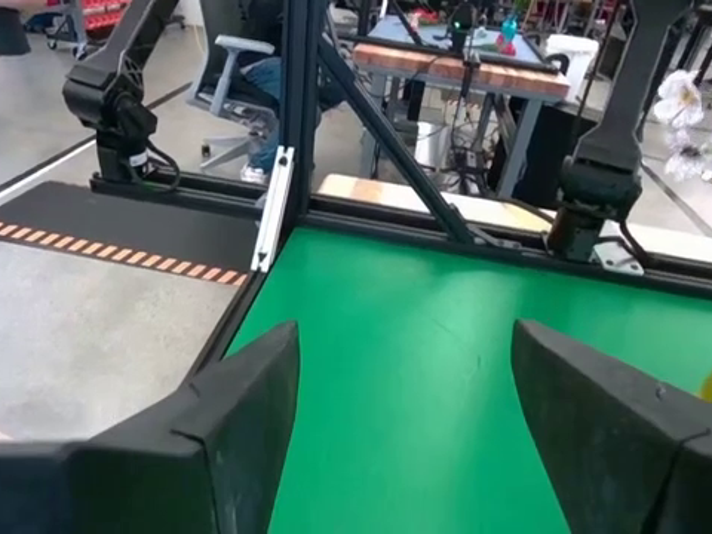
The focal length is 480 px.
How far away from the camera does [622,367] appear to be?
79mm

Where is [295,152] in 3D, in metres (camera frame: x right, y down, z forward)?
(-0.073, -0.140, 0.582)

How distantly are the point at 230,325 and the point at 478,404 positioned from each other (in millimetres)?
243

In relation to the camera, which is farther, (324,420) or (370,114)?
(370,114)

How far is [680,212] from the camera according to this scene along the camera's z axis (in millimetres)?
2905

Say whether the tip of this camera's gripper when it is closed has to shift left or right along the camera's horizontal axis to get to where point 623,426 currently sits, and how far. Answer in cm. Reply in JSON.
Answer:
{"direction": "right", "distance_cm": 2.8}

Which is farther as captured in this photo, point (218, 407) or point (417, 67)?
point (417, 67)

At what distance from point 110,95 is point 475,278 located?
1.631ft

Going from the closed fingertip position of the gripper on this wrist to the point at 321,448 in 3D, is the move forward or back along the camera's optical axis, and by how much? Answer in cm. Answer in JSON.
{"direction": "forward", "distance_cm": 26.0}

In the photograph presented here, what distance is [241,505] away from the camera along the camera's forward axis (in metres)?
0.07

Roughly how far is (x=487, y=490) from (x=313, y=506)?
0.13 meters

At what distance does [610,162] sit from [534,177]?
1.74m

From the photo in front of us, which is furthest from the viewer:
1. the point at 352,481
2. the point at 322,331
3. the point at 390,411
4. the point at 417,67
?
the point at 417,67

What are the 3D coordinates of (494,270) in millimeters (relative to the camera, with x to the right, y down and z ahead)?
(172, 4, 595)

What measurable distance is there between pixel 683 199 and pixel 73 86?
3.51m

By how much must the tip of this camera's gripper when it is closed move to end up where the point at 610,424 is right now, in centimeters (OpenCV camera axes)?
(2.7, 0.6, -3.9)

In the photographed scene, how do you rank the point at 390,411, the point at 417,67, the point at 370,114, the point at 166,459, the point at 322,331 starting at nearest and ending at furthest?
the point at 166,459, the point at 390,411, the point at 322,331, the point at 370,114, the point at 417,67

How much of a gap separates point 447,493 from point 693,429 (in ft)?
1.07

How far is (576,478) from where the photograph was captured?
80 mm

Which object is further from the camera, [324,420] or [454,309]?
[454,309]

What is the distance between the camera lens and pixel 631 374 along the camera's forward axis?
0.08m

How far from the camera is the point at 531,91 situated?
1.74m

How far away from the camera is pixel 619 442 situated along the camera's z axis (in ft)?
0.23

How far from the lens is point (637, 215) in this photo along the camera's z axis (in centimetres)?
280.1

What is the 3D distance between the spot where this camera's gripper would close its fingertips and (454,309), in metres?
0.43

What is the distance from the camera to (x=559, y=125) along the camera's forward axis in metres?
2.03

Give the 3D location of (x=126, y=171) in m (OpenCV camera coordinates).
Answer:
(-0.311, -0.130, 0.646)
